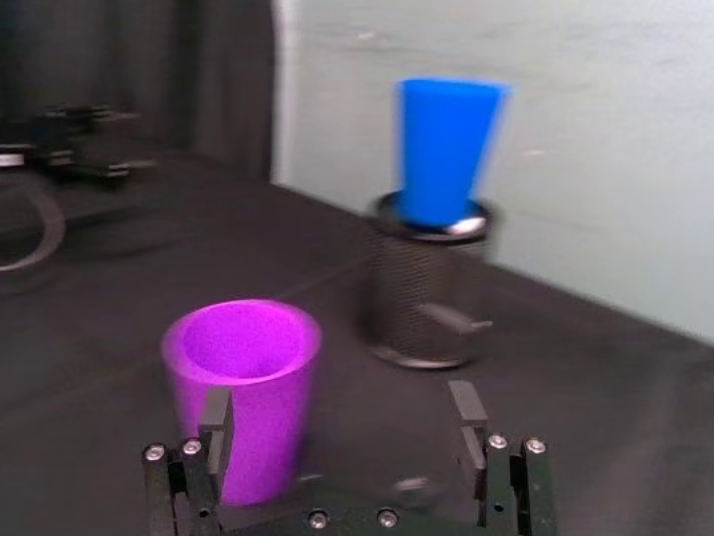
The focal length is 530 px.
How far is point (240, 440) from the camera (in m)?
0.223
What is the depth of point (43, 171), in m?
0.409
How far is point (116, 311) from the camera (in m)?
0.403
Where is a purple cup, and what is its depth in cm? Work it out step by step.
Pixel: (255, 348)
Endpoints: (229, 301), (281, 490)
Apparent size = √((281 − 229)² + (490 − 301)²) = 196 px
Real size ≈ 9.5 cm
Depth = focal length × real size ÷ apparent size = 530 × 9.5 ÷ 196 = 25.7 cm
